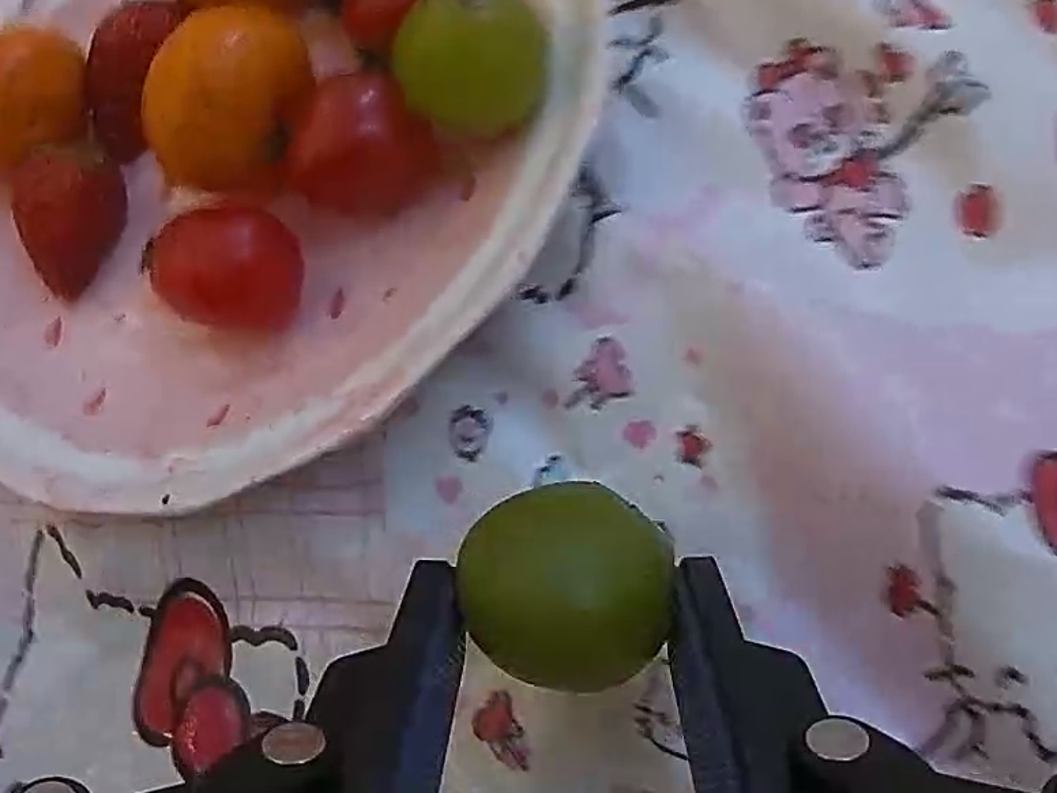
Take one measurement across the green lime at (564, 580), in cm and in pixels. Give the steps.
Physical size ≈ 3.1 cm
Edge pixels: (564, 484), (564, 690)
Size in the image = 690 − 484 = 206 px
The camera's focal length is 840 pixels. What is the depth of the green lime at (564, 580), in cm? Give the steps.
Distance = focal length × physical size / size in the image = 840 × 3.1 / 206 = 12.6 cm
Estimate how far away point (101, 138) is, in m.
0.195
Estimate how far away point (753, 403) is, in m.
0.142
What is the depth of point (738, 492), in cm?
14.3
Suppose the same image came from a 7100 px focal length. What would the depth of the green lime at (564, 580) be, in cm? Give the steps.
Distance = focal length × physical size / size in the image = 7100 × 3.1 / 206 = 106.8 cm
